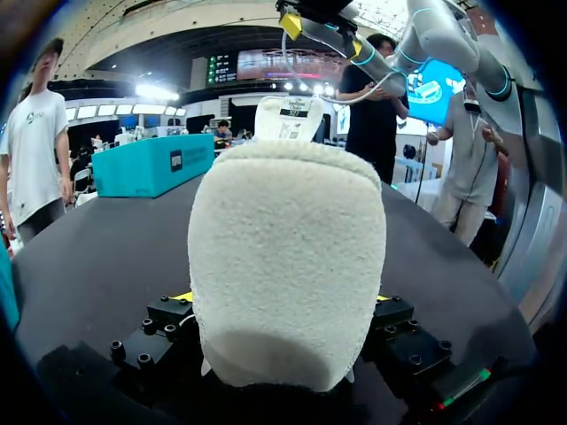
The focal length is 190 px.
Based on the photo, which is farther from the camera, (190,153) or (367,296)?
(190,153)

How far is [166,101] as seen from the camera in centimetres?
464.6

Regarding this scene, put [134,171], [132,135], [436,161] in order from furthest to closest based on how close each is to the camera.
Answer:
[132,135], [436,161], [134,171]

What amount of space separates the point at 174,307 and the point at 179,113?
7.040 meters

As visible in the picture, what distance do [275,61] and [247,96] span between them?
4.616 feet

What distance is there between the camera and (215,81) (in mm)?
4394

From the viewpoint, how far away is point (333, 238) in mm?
43

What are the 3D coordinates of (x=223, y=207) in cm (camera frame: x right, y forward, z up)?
(-1.5, 4.5, 0.2)

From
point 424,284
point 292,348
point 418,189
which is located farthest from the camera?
point 418,189

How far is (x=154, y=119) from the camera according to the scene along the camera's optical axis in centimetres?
453.7

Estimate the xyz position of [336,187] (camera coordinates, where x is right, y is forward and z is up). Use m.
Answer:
(0.013, 0.044, 0.007)

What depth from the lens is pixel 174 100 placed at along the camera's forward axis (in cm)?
476.4

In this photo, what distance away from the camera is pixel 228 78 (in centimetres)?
435.7

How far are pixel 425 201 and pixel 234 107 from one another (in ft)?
17.530

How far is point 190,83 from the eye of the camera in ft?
14.939

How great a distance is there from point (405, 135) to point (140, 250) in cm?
436.3

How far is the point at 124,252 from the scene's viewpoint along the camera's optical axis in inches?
6.99

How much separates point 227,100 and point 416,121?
17.037 ft

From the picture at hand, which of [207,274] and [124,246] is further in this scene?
[124,246]

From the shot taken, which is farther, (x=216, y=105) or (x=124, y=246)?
(x=216, y=105)

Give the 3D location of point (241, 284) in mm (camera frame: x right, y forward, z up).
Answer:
(-10, 44, -17)

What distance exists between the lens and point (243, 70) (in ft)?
13.855

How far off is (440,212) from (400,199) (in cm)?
84.2
